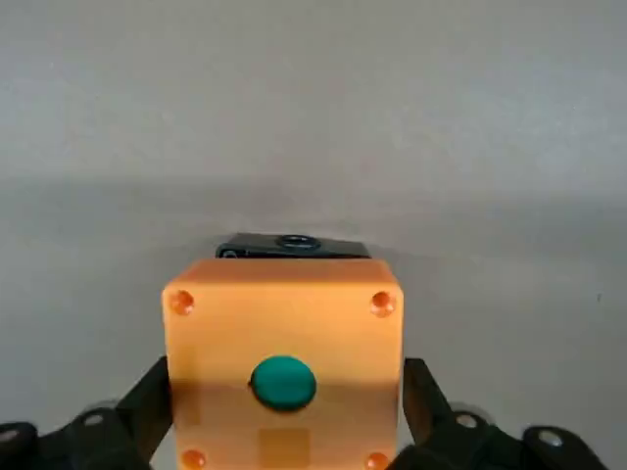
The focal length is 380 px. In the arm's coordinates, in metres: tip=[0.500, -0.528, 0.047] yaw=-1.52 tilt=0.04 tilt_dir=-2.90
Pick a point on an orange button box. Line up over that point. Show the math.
Orange button box: at (283, 362)
Spot straight below the gripper: (295, 363)
Error right in the picture: about -0.002 m
Error up in the picture: about 0.017 m
Picture right, in the arm's axes = (cos(yaw), sin(yaw)) = (cos(-1.52), sin(-1.52)) = (0.051, -0.999)
Picture up, in the arm's axes = (-sin(yaw), cos(yaw)) = (0.999, 0.051)
Move = error right * picture right + error up * picture up = -0.002 * (0.051, -0.999) + 0.017 * (0.999, 0.051) = (0.017, 0.003) m
Goal = tip + move = (0.500, -0.528) + (0.017, 0.003) = (0.517, -0.525) m
Length of the move = sqrt(0.017^2 + 0.003^2) = 0.017 m
Already lined up (within 0.02 m)? 0.017 < 0.02, so yes
